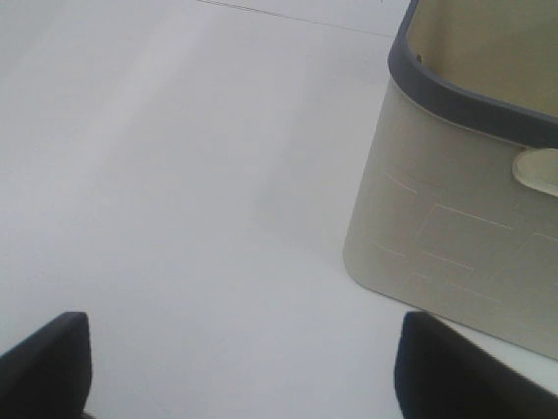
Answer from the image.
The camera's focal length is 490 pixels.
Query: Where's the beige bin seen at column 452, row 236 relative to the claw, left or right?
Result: right
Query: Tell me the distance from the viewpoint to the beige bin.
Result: about 12.9 inches
